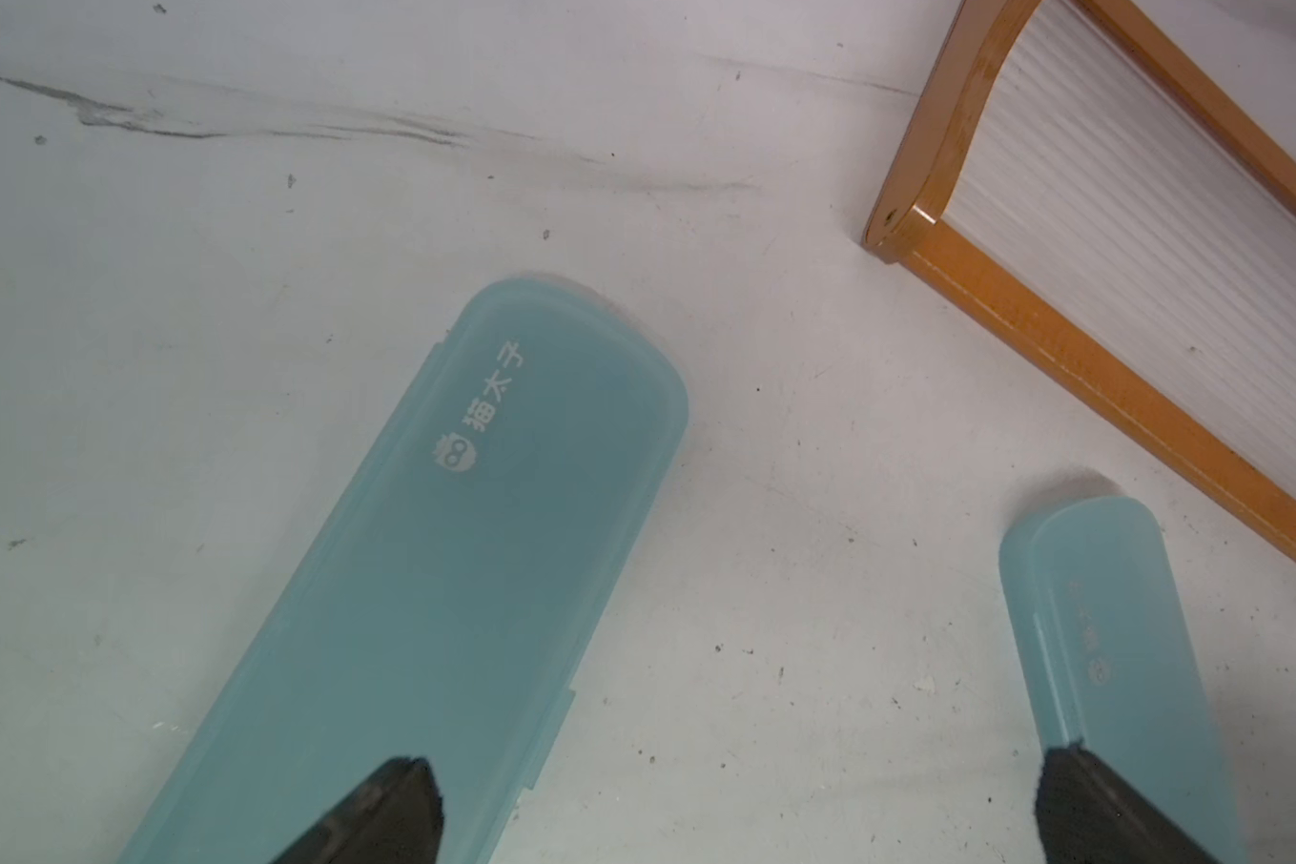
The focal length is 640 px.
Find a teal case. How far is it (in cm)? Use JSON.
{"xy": [423, 637], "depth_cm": 16.3}
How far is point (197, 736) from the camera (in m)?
0.148
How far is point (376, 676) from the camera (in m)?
0.159
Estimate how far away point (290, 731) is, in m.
0.151
